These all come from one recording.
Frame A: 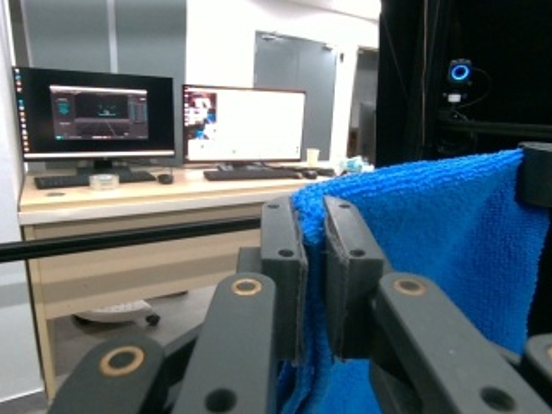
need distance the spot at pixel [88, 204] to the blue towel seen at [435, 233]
Approx. 1.26 metres

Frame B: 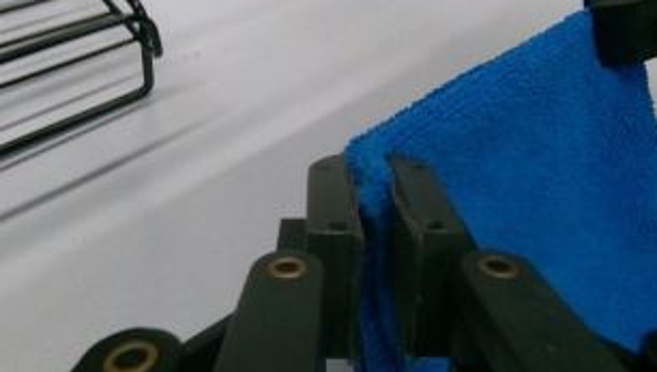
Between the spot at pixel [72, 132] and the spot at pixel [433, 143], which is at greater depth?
The spot at pixel [72, 132]

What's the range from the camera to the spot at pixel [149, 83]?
Approx. 0.20 metres

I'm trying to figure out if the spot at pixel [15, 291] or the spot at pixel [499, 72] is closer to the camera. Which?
The spot at pixel [499, 72]

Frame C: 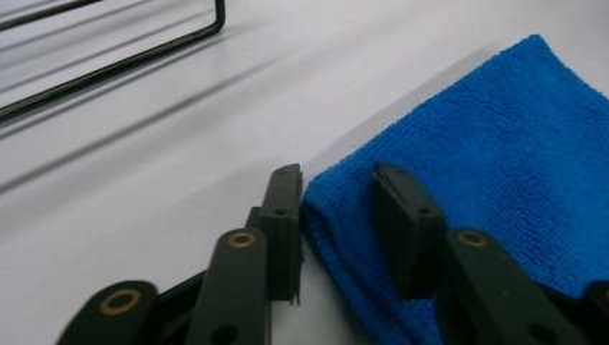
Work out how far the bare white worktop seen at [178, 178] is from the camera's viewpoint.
Approx. 0.11 metres

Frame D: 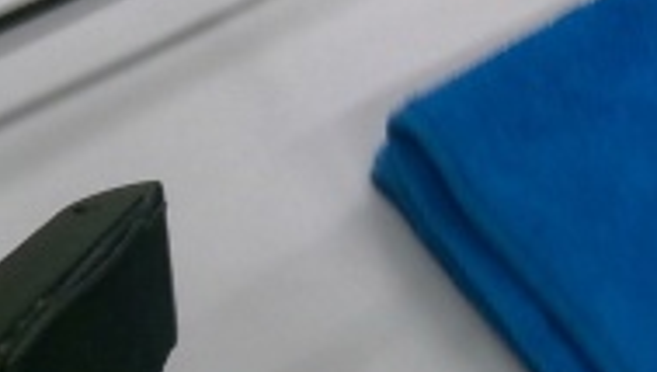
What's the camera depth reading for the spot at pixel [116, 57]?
Approx. 0.20 metres

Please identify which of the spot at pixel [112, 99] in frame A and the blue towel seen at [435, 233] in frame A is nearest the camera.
The blue towel seen at [435, 233] in frame A

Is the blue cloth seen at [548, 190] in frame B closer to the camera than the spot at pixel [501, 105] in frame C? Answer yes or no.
No

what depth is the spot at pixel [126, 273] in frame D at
Approx. 0.09 metres

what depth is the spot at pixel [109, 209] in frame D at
Approx. 0.09 metres

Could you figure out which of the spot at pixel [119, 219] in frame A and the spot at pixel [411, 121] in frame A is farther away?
The spot at pixel [411, 121] in frame A

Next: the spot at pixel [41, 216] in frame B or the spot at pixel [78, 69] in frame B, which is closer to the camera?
The spot at pixel [41, 216] in frame B

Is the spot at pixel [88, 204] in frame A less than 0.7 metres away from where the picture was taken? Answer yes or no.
No

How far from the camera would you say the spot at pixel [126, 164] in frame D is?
Approx. 0.18 metres

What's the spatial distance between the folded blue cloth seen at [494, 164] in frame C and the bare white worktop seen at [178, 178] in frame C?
Approx. 0.11 metres

